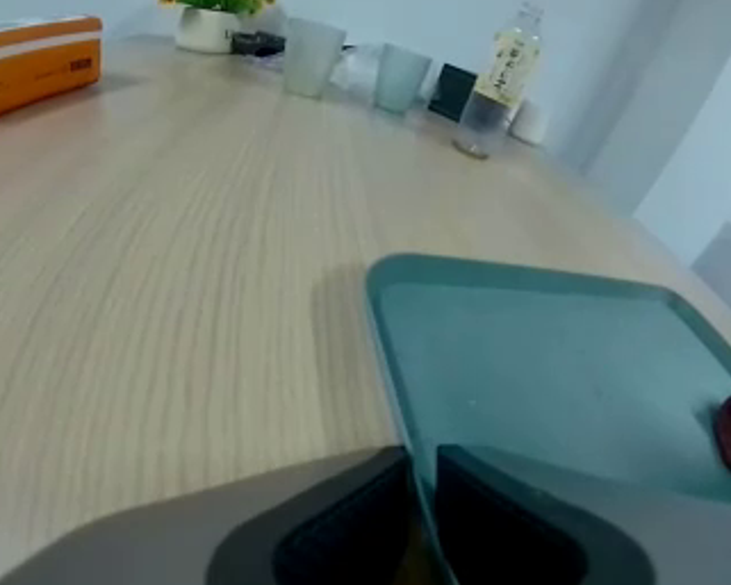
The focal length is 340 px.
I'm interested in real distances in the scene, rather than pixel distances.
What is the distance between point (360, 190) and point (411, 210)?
0.04m

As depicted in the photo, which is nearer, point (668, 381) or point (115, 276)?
point (115, 276)

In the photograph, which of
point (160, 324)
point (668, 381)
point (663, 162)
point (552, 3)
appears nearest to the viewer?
point (160, 324)

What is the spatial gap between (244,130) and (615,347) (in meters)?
0.34

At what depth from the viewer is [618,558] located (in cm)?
3.9

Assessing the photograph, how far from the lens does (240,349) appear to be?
129 mm

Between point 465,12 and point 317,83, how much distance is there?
54.9cm

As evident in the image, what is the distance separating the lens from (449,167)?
0.37 m

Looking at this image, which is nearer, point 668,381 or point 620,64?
point 668,381

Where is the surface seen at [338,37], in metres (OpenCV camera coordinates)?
(-0.045, -0.337, 0.396)

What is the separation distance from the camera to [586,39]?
711mm

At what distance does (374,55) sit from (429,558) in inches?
24.39

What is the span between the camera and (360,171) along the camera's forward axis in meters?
0.29

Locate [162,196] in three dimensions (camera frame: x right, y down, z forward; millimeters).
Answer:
(-120, -55, 188)

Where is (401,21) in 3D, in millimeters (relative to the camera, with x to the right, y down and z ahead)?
(66, -633, 675)

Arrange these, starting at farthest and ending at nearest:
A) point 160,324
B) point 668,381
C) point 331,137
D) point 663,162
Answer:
point 663,162, point 331,137, point 668,381, point 160,324

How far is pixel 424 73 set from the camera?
47.9 centimetres

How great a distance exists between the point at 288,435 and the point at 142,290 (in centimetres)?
8.8

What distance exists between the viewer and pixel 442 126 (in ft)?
1.80

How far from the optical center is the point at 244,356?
127mm

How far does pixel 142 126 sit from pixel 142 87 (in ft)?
0.44

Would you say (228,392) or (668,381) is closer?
(228,392)

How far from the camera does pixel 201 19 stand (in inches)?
19.56
